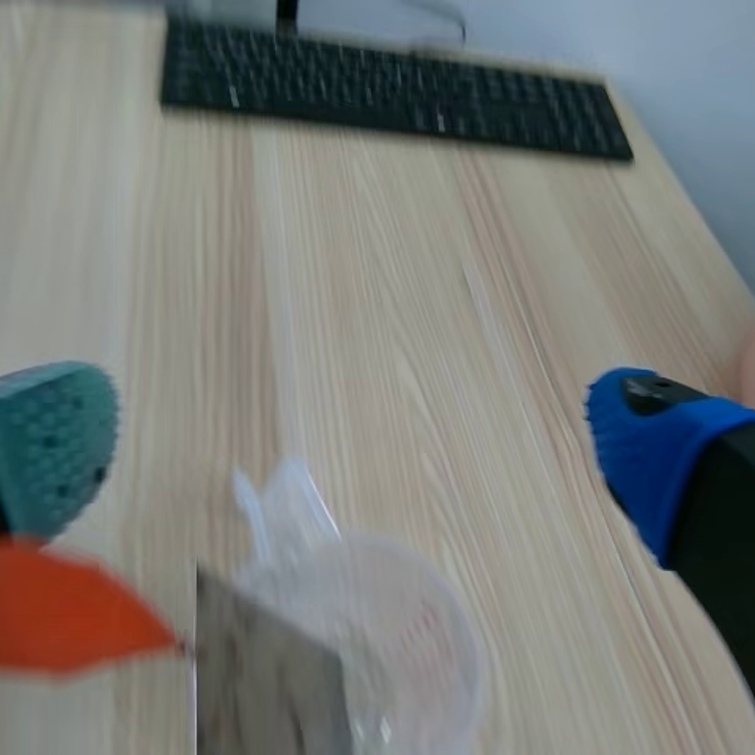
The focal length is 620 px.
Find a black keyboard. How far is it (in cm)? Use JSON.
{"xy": [228, 69], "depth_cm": 49.4}
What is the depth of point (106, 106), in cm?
45.4
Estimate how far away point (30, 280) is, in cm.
35.2
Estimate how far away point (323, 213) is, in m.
0.442
